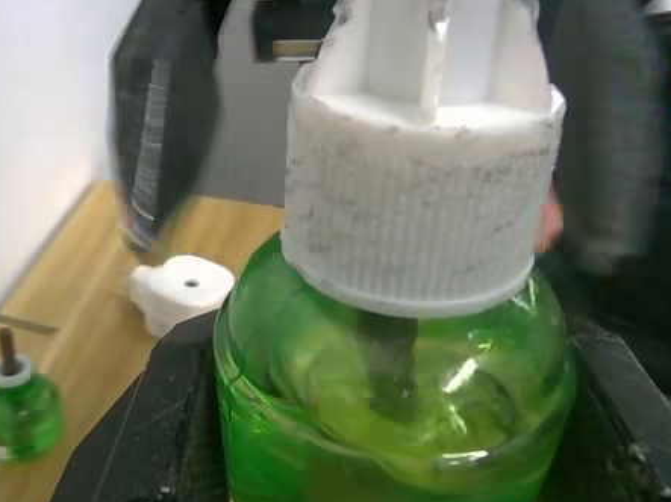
Work out how far the spot at (108, 371) is from the camera's viewpoint.
0.381 m
Which has more distance from the camera: the spot at (482, 153) or the spot at (53, 253)?
The spot at (53, 253)
I want to know how far the spot at (479, 478) is from the camera.
0.064 m
If you stretched a string from the spot at (108, 371) straight to the spot at (482, 153), how long would it be?
0.376 m
Give the depth of the spot at (215, 357) relative to the camera.
0.071 m
How far off is the spot at (53, 253) from the spot at (479, 478)?
0.481 m
